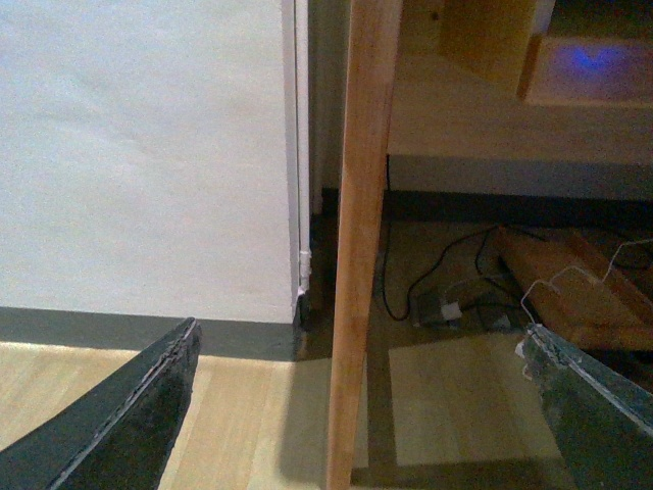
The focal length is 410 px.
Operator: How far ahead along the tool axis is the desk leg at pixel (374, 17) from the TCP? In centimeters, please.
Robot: 22.6 cm
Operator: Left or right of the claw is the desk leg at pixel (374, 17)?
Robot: right
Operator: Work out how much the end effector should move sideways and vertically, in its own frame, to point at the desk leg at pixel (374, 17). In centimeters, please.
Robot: right 2.3 cm, then up 6.9 cm
